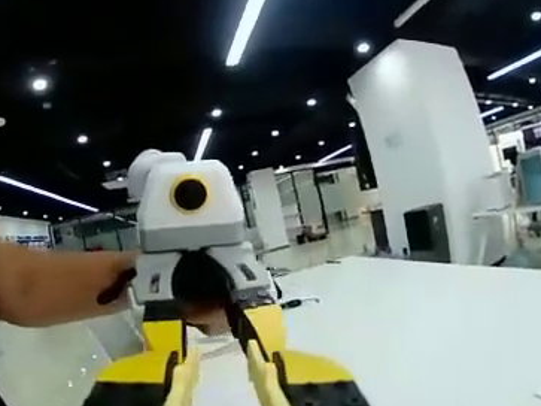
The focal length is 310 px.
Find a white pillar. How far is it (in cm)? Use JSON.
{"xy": [261, 181], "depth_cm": 593.6}
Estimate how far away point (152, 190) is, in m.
0.218
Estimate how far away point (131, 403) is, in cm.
7.1
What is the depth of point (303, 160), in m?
5.675
